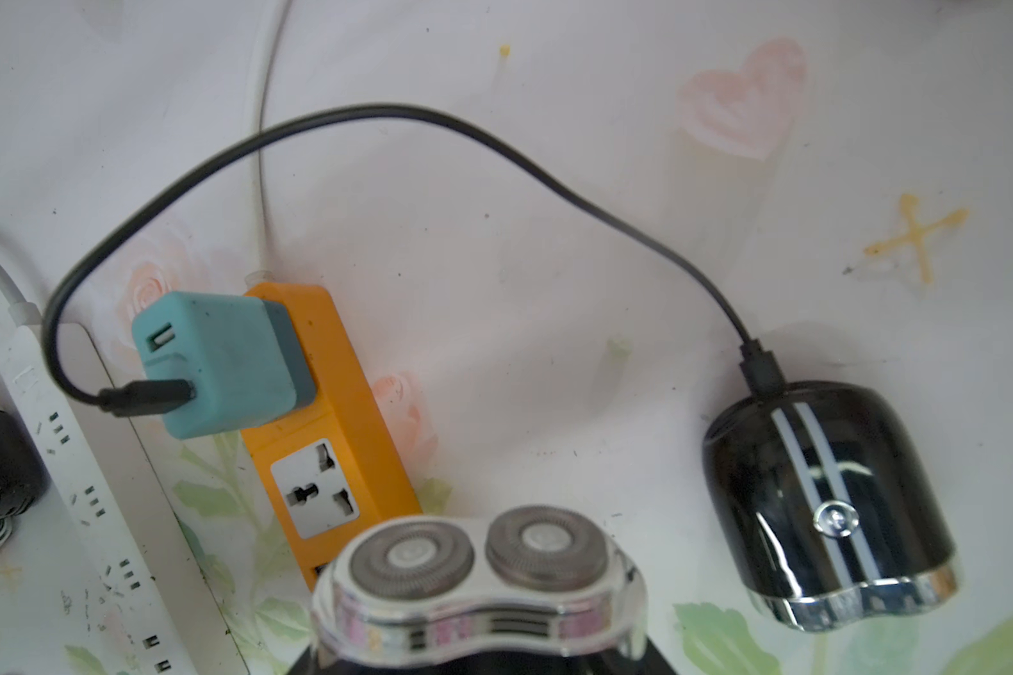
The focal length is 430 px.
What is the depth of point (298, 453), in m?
0.183
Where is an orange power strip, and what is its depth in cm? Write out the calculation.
Location: (334, 479)
Edge pixels: (249, 451), (373, 399)
Size in the image = √((373 - 249)² + (451 - 399)²) = 134 px
Physical size ≈ 5.8 cm
Depth = focal length · physical size / size in the image = 430 · 5.8 / 134 = 18.6 cm
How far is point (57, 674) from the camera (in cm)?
31.7
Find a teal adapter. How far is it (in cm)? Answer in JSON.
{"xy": [215, 340], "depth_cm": 13.6}
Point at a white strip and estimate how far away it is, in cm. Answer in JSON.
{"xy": [826, 455], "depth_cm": 12.8}
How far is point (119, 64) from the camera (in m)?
0.216
